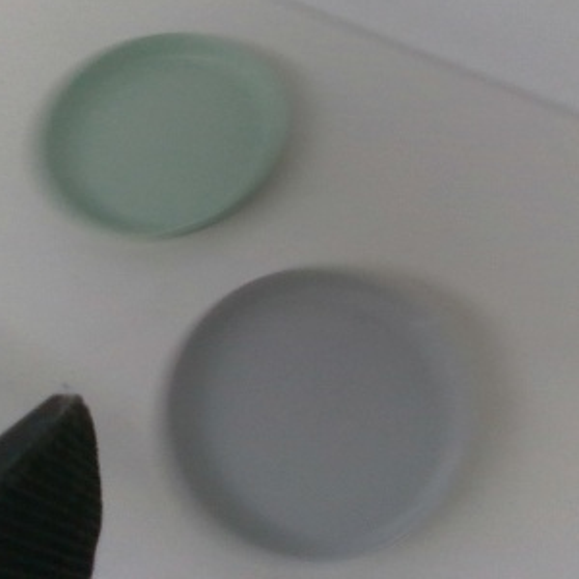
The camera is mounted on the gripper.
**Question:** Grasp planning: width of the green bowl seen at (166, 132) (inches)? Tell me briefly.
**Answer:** For the green bowl seen at (166, 132), the width is 7.5in.

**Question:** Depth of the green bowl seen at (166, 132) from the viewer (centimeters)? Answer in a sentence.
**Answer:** The green bowl seen at (166, 132) is at a depth of 66.0cm.

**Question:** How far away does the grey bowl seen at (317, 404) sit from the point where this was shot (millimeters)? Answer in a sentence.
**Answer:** The grey bowl seen at (317, 404) is at a depth of 527mm.

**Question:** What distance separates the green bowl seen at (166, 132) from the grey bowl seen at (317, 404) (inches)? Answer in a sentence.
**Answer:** The segment joining the green bowl seen at (166, 132) and the grey bowl seen at (317, 404) has a length of 9.9in.

